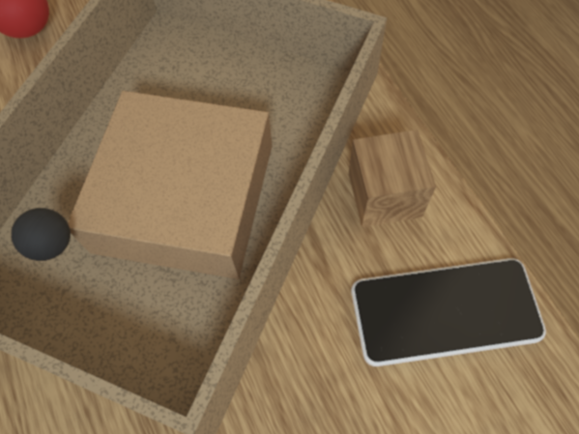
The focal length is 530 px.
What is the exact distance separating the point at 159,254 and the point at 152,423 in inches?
5.10

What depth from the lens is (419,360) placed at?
418mm

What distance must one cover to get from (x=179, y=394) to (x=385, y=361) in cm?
16.2

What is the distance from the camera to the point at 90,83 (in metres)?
0.526

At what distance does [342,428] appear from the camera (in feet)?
1.310

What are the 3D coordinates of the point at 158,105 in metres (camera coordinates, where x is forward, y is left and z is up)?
(0.467, 0.114, 0.096)

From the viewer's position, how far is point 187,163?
1.443 feet

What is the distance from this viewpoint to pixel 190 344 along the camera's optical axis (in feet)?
1.405

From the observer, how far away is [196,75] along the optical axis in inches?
21.62

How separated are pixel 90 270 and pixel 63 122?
0.489 feet

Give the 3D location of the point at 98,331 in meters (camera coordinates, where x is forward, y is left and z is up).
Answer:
(0.436, 0.155, -0.093)

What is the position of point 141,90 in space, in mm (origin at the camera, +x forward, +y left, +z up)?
(543, 148, 127)

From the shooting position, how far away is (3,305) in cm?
44.8

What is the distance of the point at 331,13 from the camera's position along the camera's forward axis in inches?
19.31

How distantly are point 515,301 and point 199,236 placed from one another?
0.261 meters

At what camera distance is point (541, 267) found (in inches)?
52.30
